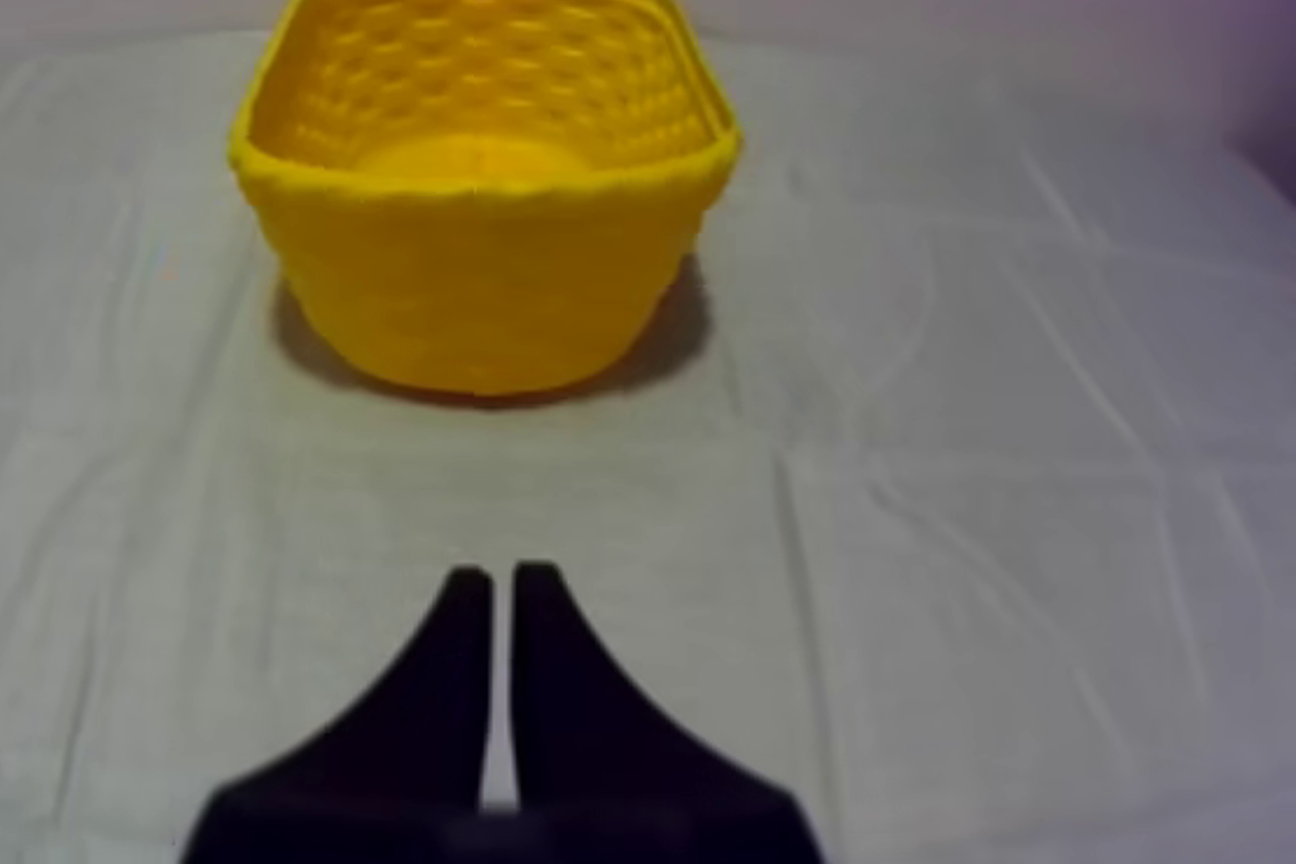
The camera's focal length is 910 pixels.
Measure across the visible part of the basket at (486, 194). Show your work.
Real size ≈ 15.5 cm
Opposite edges: (244, 192), (720, 192)
Apparent size = 720 - 244 = 476 px
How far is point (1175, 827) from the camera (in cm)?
22.8
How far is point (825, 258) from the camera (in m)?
0.41
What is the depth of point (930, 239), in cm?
42.5
